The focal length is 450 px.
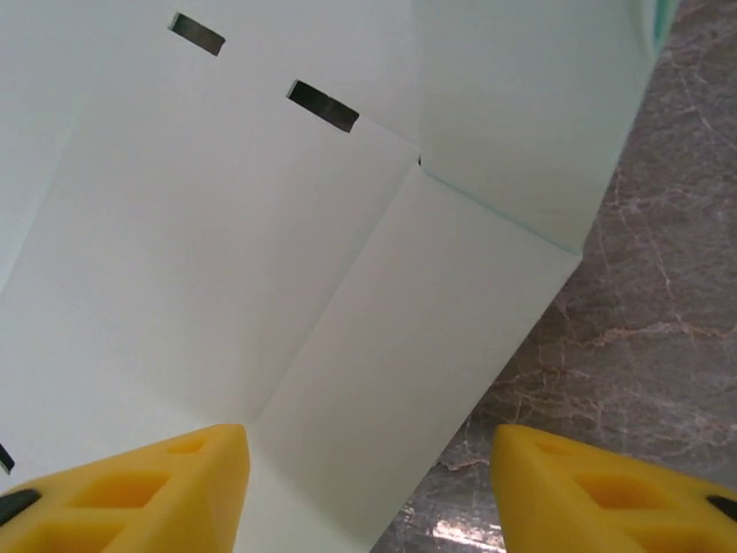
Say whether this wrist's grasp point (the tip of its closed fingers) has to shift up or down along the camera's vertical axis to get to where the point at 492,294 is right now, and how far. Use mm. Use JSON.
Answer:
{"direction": "up", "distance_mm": 32}

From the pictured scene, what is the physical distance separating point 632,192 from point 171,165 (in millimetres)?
116

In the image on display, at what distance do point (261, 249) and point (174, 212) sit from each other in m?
0.03

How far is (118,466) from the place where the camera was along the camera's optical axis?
0.235 ft

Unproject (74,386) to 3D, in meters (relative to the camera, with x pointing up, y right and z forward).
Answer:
(-0.033, -0.088, 0.137)

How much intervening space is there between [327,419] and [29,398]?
111 mm

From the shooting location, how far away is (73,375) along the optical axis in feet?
0.45

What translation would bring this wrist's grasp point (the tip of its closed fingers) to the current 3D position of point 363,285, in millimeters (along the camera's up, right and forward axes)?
(33, -1, 3)

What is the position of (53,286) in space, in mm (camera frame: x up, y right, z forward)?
(-3, -94, 137)

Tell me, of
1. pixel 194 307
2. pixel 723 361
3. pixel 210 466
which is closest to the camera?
pixel 210 466

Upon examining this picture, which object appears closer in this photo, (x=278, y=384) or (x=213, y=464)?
(x=213, y=464)

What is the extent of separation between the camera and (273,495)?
10.3cm

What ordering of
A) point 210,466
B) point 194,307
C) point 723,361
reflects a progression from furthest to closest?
point 194,307
point 723,361
point 210,466

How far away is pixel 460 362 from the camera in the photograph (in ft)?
0.29

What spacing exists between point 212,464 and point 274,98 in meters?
0.09

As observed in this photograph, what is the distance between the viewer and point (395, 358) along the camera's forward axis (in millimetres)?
92

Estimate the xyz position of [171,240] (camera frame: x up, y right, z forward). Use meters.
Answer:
(0.010, -0.052, 0.123)

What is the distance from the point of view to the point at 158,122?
0.12 meters

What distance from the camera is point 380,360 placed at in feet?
0.30

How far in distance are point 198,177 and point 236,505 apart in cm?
8.0

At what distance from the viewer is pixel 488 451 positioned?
0.11 meters

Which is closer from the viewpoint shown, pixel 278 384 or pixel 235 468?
pixel 235 468

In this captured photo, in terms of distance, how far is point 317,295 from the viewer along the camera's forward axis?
4.23 inches

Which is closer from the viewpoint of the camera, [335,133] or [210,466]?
[210,466]

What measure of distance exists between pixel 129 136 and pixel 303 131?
54mm

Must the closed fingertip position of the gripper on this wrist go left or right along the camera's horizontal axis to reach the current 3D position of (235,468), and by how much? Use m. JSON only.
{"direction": "left", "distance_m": 0.025}

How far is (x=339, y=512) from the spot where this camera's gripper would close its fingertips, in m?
0.02
